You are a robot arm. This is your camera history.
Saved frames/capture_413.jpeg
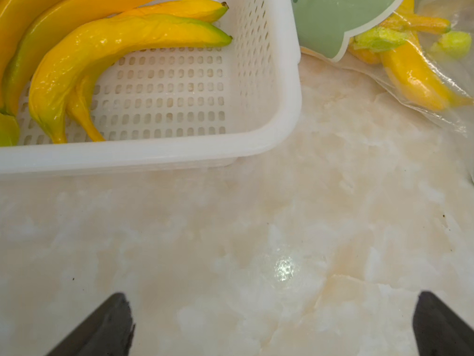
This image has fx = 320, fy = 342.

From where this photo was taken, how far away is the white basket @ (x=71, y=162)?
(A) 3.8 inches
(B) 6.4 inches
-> (B) 6.4 inches
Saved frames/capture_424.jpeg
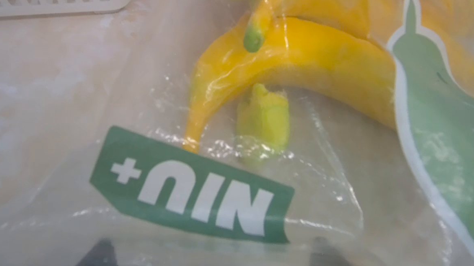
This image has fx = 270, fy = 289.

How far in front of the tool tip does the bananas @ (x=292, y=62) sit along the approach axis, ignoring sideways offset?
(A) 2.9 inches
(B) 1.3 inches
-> (A) 2.9 inches
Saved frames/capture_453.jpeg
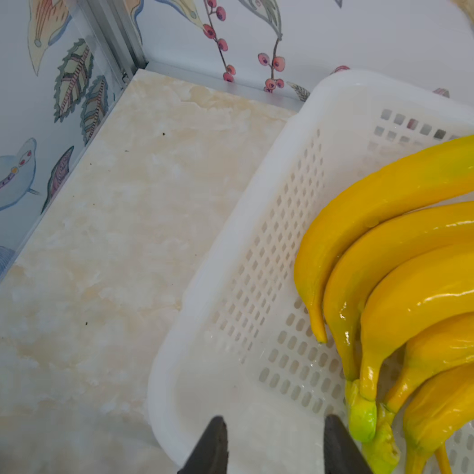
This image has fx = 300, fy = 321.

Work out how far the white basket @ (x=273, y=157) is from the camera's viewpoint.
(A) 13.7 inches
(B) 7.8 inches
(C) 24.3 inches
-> (B) 7.8 inches
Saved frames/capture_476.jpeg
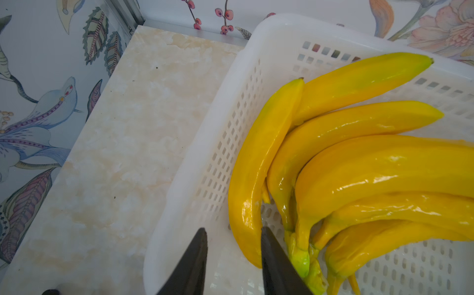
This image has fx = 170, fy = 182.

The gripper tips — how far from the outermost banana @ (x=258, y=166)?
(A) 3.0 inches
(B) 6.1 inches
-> (A) 3.0 inches
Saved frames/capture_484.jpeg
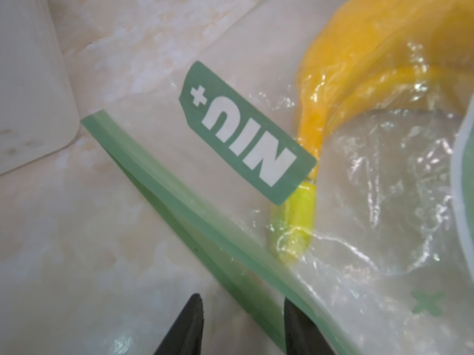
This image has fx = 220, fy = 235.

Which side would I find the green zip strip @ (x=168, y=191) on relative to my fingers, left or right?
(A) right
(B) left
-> (B) left
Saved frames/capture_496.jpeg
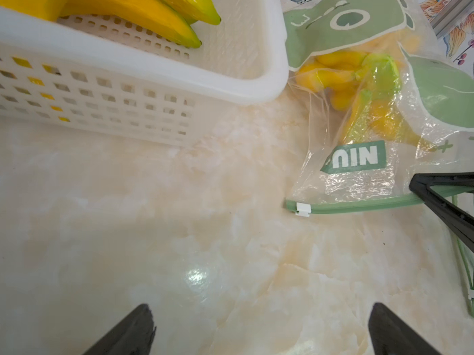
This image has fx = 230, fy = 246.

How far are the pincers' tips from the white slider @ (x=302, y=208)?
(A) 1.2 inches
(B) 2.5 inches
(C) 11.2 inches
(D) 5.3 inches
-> (D) 5.3 inches
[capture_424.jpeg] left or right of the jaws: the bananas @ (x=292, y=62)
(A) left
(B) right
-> (B) right
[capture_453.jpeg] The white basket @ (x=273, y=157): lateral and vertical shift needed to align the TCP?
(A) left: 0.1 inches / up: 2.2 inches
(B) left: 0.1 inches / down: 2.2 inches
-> (A) left: 0.1 inches / up: 2.2 inches
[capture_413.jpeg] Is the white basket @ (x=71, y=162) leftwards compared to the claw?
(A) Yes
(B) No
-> (A) Yes
